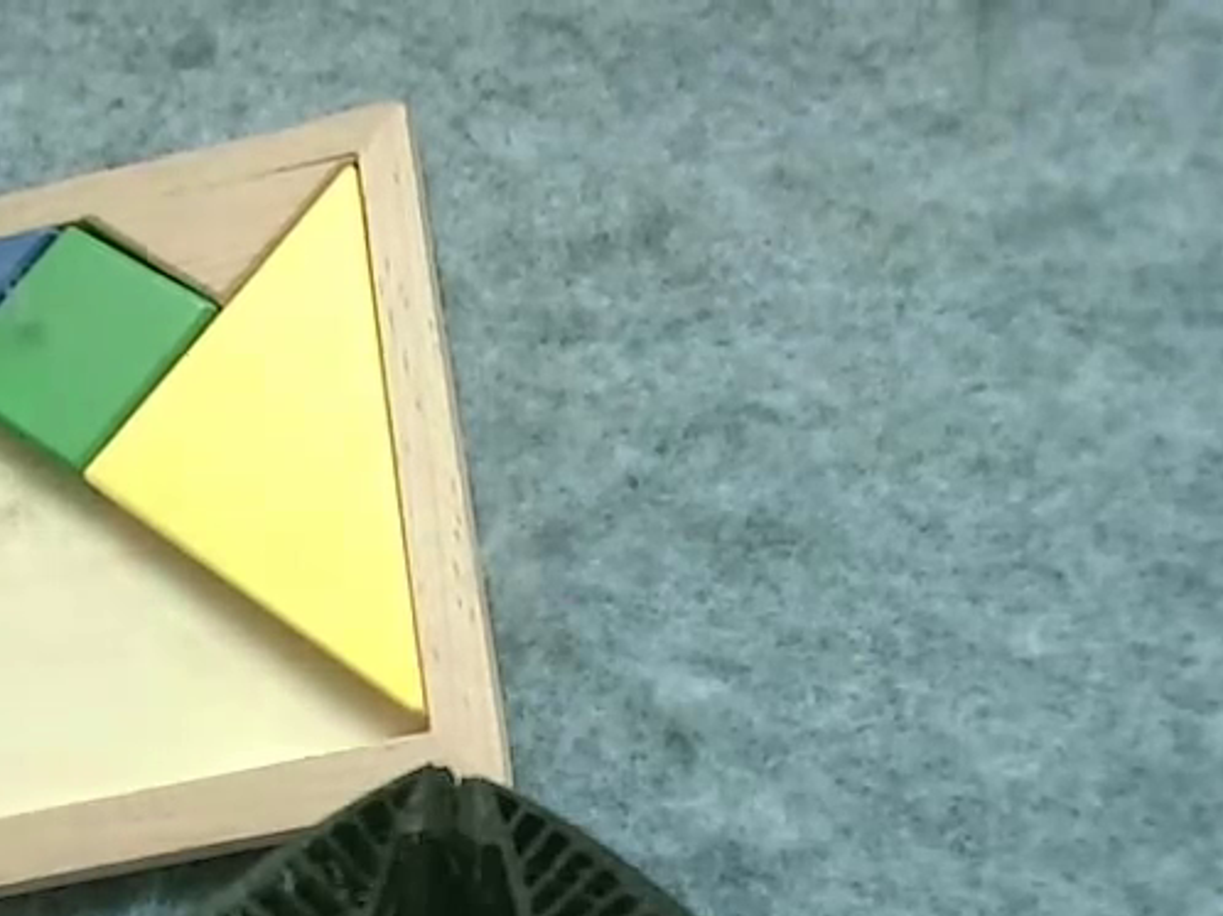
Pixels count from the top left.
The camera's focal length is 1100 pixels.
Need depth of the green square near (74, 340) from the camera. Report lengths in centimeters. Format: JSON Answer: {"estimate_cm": 18.0}
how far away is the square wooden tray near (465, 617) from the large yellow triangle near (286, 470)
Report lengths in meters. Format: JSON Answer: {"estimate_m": 0.037}
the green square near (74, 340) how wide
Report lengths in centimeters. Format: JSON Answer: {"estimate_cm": 3.4}
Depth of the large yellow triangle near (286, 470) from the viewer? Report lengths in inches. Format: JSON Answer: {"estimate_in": 6.6}
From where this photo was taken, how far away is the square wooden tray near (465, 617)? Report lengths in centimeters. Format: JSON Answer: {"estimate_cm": 15.5}
